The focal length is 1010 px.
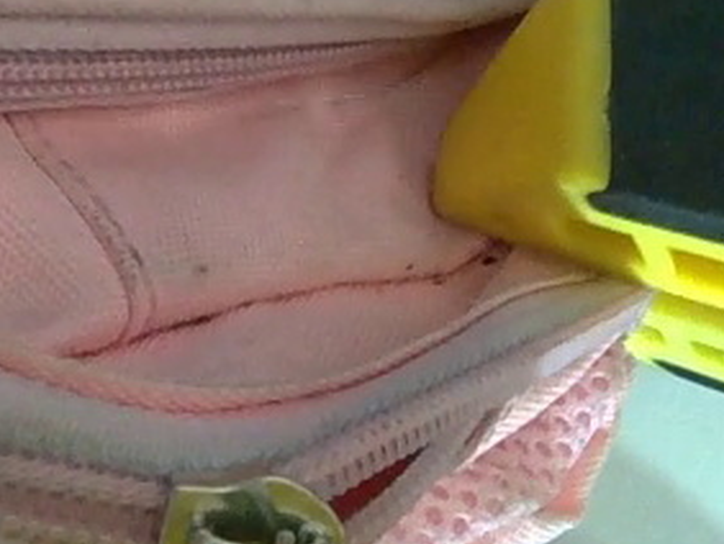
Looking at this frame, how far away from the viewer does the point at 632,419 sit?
9.74 inches

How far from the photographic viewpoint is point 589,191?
0.112m

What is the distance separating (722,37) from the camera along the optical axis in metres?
0.111

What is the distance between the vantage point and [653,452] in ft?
0.818

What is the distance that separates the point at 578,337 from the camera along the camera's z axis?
0.120 m

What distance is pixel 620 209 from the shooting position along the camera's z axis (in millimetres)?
110

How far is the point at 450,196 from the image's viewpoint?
0.452 feet

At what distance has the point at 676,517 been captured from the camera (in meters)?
0.251

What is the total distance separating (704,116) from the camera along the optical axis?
0.108m
